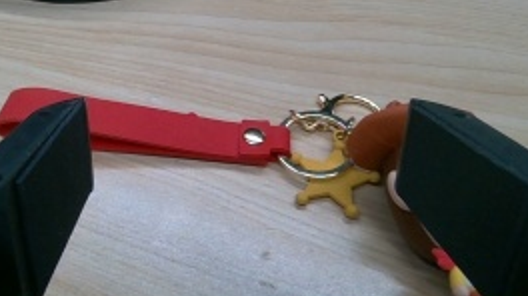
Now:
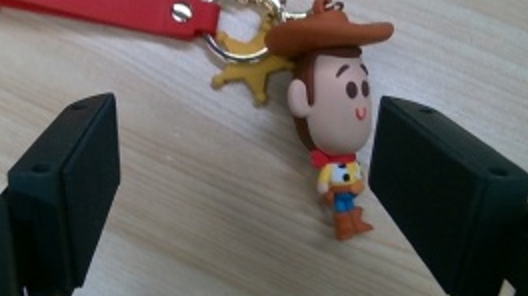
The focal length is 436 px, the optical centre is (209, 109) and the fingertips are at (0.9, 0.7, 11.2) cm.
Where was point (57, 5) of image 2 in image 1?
[131, 136]
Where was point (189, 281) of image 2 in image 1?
out of view
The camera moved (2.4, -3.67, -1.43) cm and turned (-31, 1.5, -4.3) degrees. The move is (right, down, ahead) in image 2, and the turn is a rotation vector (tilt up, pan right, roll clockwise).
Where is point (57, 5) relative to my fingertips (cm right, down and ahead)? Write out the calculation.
Match in image 1: (131, 136)
Lens distortion: small
Corrected for the turn = (131, 136) rotated by (31, -1.5, 4.3) degrees = (116, -126)
Shift in y = -126 - 5 = -131 px
Pixels from centre = -126 - 109 = -235 px
Depth = (focal length * move down - pixels from centre * move ahead) / shift = (436 * (-3.67) - (-235) * (-1.43)) / (-131) = (-1600.12 - 336.05) / (-131) = -1936.17 / (-131) = 14.8 cm
Right of the camera = (x - centre x) * depth / focal length = (57 - 209) * 14.8 / 436 = -5.2 cm
Down from the camera = (y - centre y) * depth / focal length = (5 - 109) * 14.8 / 436 = -3.5 cm
Offset = (right, down, depth) - fingertips = (-5.2, -3.5, 14.8) - (0.9, 0.7, 11.2) = (-6.1, -4.2, 3.6) cm
If I closed now, would that point be between the fingertips? no
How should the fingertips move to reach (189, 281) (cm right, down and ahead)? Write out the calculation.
Match in image 1: out of view, so can't triangulate
Estimated depth: about 13.9 cm
Right of the camera = (x - centre x) * depth / focal length = (189 - 209) * 13.9 / 436 = -0.6 cm
Down from the camera = (y - centre y) * depth / focal length = (281 - 109) * 13.9 / 436 = 5.5 cm
Offset = (right, down, depth) - fingertips = (-0.6, 5.5, 13.9) - (0.9, 0.7, 11.2) = (-1.5, 4.8, 2.7) cm
If I closed now, would that point be between the fingertips? no
